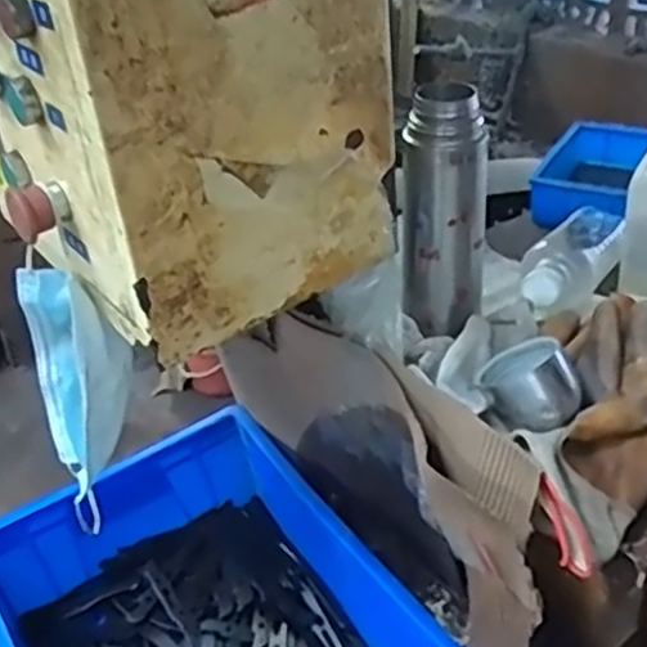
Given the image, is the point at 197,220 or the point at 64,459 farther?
the point at 64,459

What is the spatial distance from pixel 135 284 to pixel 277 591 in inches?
16.92

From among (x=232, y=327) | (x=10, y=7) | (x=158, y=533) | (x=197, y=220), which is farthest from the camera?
(x=158, y=533)

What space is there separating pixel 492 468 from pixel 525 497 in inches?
1.17

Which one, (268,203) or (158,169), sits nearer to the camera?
(158,169)

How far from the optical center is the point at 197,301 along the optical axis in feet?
1.720

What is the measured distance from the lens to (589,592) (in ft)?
2.038

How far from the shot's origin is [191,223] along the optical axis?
492 millimetres

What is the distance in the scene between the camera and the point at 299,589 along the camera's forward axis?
0.827 metres

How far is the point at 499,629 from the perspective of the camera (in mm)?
612

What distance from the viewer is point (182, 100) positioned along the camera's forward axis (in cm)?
45.5

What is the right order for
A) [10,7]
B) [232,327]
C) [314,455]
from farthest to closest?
[314,455]
[232,327]
[10,7]

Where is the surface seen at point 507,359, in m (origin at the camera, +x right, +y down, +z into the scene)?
(0.133, 0.025, 0.624)

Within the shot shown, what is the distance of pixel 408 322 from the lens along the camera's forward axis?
0.668 meters

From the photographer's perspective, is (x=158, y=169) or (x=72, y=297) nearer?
(x=158, y=169)

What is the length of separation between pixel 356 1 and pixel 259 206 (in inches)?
5.33

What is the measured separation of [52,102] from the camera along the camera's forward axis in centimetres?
48.6

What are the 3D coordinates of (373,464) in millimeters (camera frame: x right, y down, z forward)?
(42, 119, 735)

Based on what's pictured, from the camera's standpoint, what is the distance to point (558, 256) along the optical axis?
0.738 m

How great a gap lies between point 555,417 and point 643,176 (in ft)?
0.909

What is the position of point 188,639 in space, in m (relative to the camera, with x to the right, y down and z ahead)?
(-0.126, 0.292, 0.810)

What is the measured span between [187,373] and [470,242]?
1.465 metres

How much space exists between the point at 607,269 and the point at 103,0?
22.07 inches
